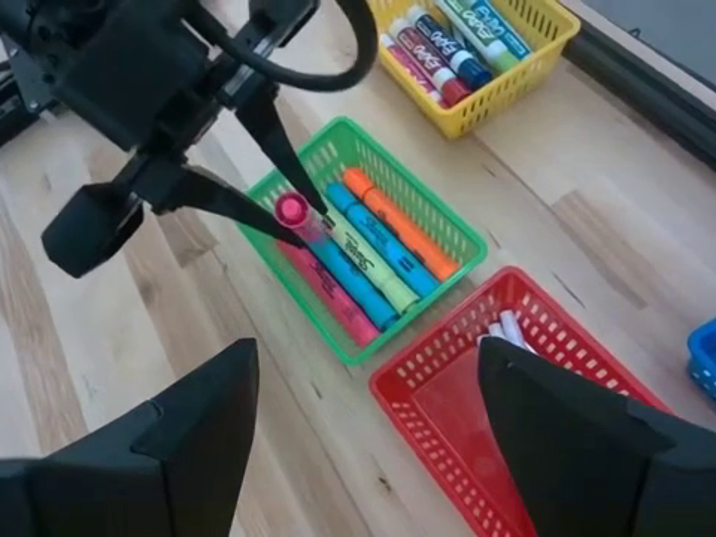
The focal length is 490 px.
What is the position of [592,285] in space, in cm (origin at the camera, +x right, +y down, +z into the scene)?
(15.5, 1.1, 33.1)

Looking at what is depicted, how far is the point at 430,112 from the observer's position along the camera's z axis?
1.234 ft

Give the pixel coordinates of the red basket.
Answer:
(476, 406)

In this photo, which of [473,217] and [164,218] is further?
[164,218]

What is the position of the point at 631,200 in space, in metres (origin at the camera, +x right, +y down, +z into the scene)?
(0.188, -0.047, 0.346)

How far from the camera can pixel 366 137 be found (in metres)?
0.345

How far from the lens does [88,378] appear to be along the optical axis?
393mm

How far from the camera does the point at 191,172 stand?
22.4cm

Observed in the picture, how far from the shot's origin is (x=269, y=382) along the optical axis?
357 mm

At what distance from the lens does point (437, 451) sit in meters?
0.290

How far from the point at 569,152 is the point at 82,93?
12.69 inches

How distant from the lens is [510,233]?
356 mm

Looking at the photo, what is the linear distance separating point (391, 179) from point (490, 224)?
80 millimetres

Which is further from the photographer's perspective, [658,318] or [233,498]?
[658,318]

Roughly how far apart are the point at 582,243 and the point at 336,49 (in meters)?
0.281

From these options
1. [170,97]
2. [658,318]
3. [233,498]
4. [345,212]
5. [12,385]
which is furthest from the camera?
[12,385]

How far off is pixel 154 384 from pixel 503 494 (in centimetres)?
26.8

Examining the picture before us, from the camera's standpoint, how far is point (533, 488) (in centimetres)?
8.5
